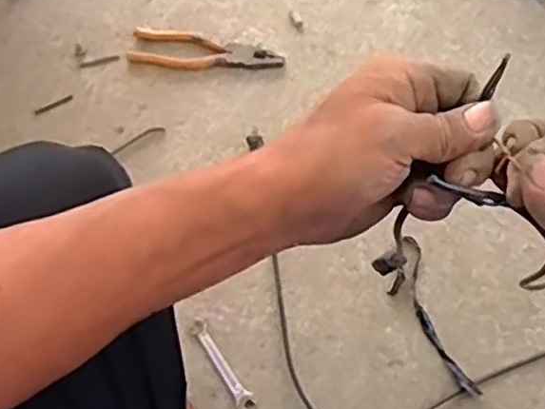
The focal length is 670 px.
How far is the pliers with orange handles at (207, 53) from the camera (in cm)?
85.9
